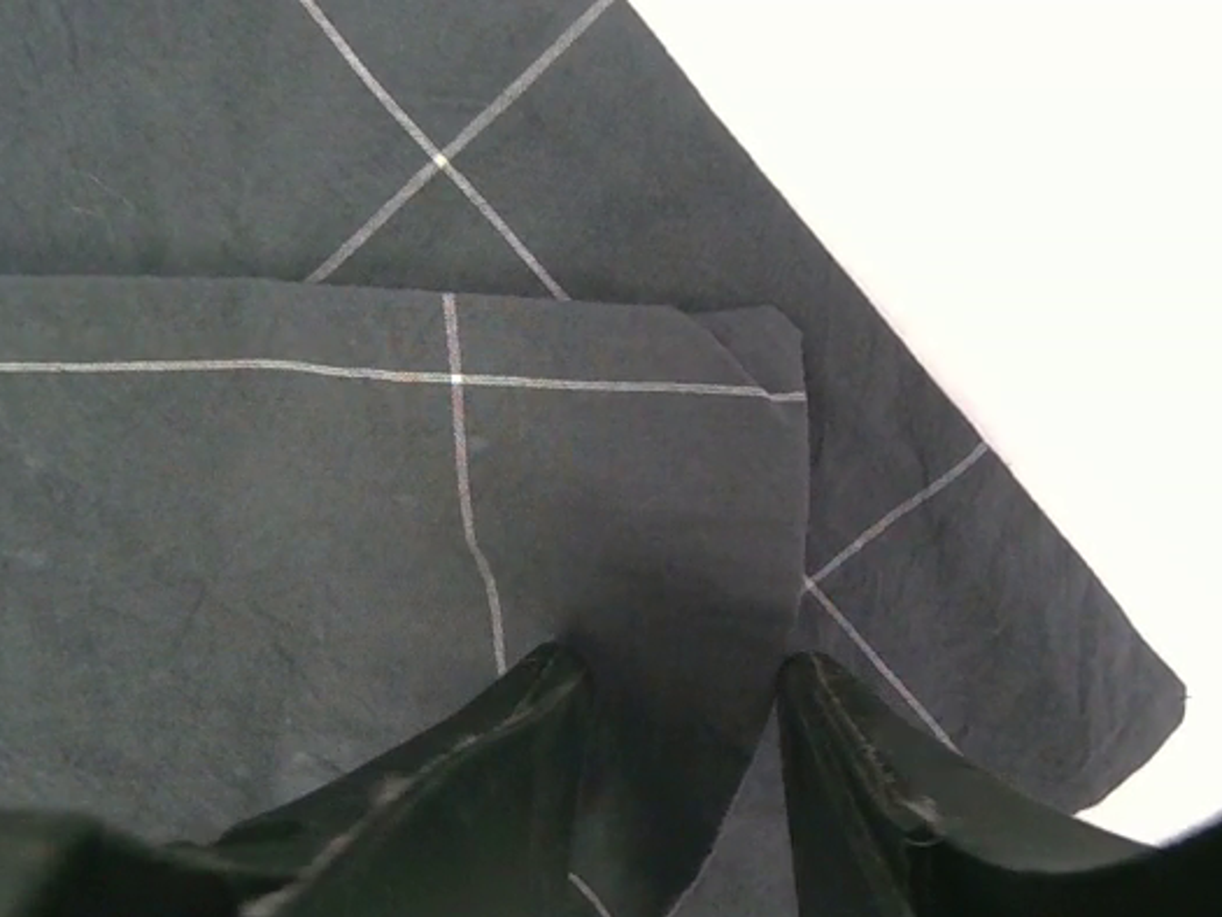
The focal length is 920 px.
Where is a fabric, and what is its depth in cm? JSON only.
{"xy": [271, 471], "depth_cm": 13.8}
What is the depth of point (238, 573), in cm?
14.5
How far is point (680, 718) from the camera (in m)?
0.15
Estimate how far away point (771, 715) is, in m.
0.16
